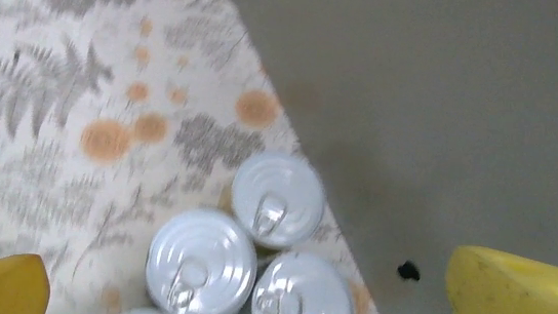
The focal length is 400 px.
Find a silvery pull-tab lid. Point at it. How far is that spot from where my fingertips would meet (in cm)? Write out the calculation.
Where the fingertips would meet: at (246, 270), depth ≈ 9.4 cm
Silvery pull-tab lid: at (302, 305), depth ≈ 27.0 cm
Ahead = object depth - fingertip depth = 27.0 - 9.4 = 17.6 cm
Right of the fingertips ≈ 4.1 cm
Down from the fingertips ≈ 8.9 cm
Total distance = √(ahead² + right² + down²) = √(17.6² + 4.1² + 8.9²) = 20.1 cm
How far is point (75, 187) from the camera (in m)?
0.331
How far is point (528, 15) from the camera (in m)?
0.175
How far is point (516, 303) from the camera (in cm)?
7.1
